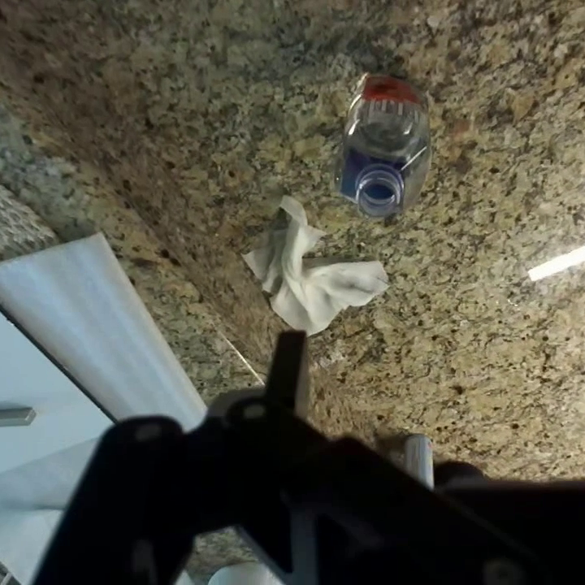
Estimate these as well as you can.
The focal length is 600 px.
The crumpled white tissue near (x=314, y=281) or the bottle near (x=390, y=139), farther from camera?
the crumpled white tissue
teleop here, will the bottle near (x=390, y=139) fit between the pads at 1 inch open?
Nope.
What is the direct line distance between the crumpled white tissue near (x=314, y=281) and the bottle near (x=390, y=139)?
It comes to 0.207 metres.
